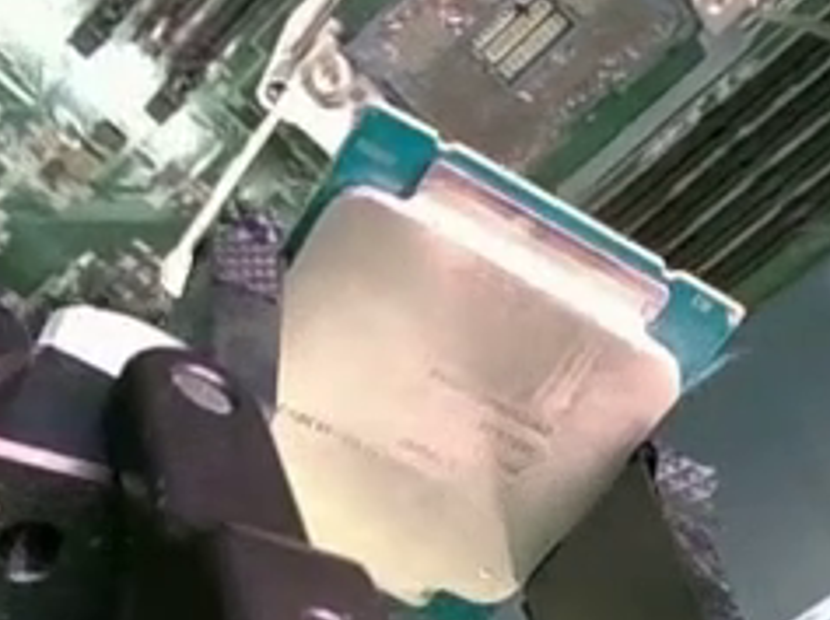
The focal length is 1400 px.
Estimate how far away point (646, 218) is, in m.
0.33
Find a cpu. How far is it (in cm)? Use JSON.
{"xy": [474, 401], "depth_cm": 14.6}
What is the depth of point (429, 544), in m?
0.16
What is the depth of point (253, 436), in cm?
10.9
